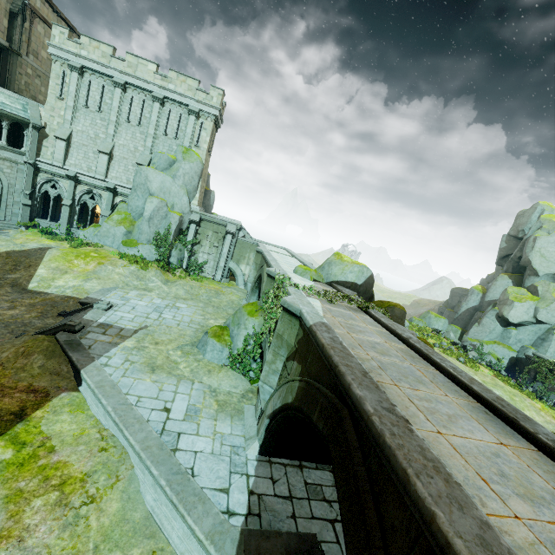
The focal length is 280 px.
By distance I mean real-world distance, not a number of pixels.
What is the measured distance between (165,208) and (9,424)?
18693mm

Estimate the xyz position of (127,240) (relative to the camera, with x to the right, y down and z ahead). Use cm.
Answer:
(-1307, -322, 2425)

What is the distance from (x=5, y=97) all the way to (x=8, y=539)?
29.8 meters

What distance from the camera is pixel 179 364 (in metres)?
12.5

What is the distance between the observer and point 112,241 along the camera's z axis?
24.3 meters

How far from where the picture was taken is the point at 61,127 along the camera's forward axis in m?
23.6

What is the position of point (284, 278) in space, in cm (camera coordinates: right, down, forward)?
(27, 5, 1167)

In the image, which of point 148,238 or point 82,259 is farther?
point 148,238

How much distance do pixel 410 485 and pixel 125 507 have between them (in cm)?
785

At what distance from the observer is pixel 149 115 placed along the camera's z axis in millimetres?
24547

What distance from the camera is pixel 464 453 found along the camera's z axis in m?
4.16

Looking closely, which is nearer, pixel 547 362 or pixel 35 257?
pixel 35 257

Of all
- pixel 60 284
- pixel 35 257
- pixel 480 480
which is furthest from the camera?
pixel 35 257

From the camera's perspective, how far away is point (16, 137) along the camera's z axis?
25.8 m

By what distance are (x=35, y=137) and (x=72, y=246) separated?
10108mm

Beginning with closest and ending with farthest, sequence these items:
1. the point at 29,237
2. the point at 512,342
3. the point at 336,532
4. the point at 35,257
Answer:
1. the point at 336,532
2. the point at 35,257
3. the point at 29,237
4. the point at 512,342

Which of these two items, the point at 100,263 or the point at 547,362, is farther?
the point at 547,362

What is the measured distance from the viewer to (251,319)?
12953 millimetres

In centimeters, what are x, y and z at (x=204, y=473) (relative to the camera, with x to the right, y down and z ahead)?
(-207, 555, 784)

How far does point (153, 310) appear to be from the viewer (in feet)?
56.2

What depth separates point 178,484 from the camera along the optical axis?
288 inches

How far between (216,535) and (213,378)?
6.07 meters

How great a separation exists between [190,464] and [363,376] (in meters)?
6.13
